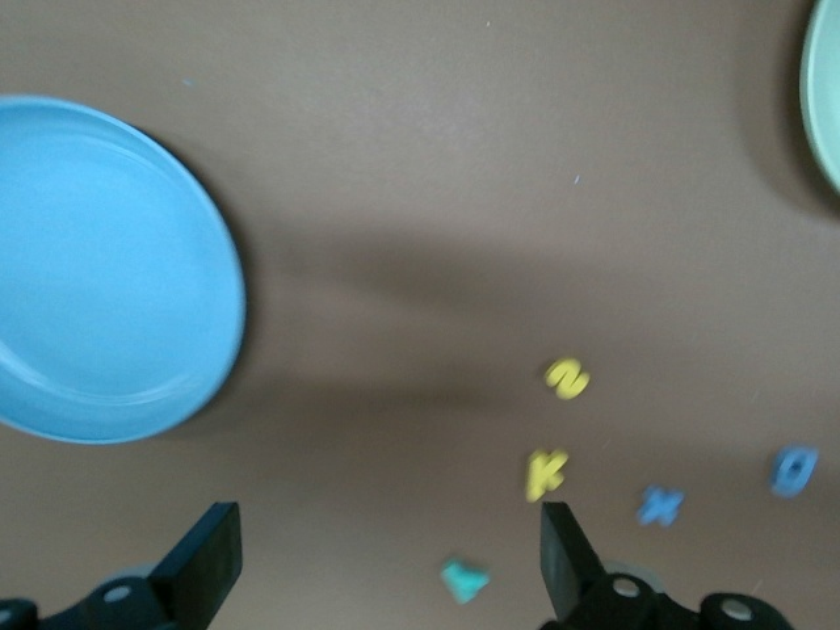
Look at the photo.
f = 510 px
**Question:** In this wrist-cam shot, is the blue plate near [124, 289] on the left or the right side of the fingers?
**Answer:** The blue plate near [124, 289]? left.

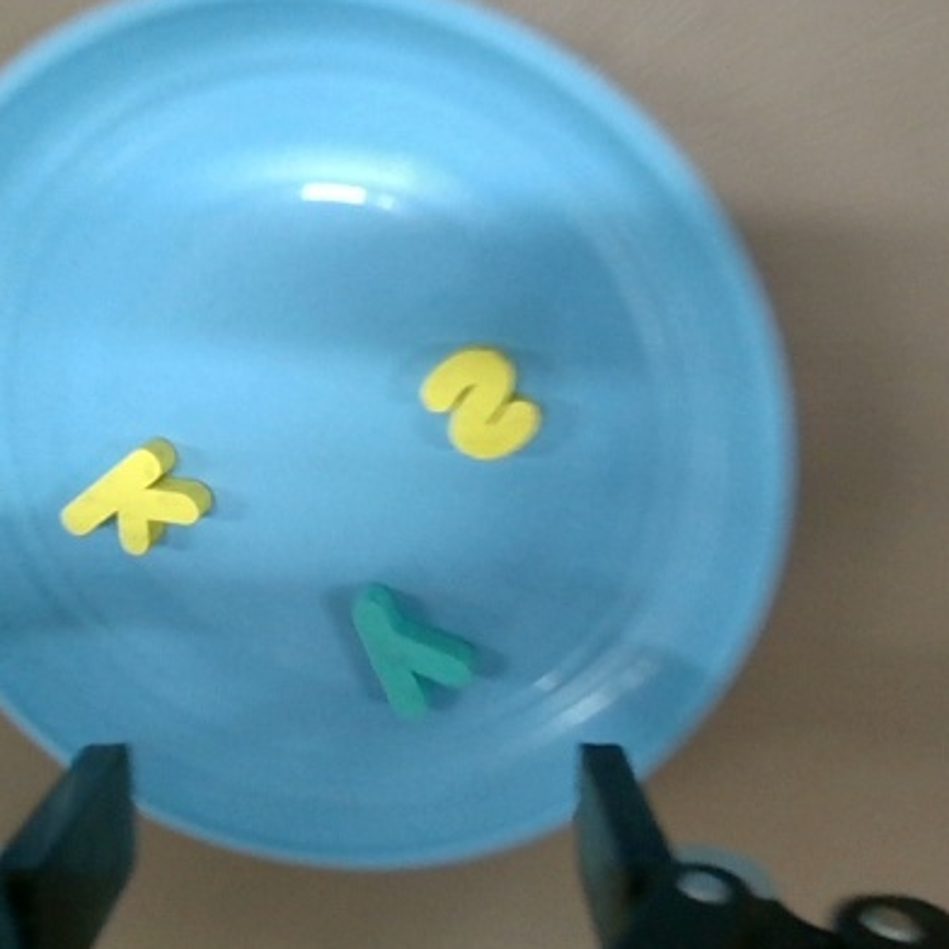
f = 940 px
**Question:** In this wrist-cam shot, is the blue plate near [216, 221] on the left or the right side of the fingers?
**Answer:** The blue plate near [216, 221]? left.

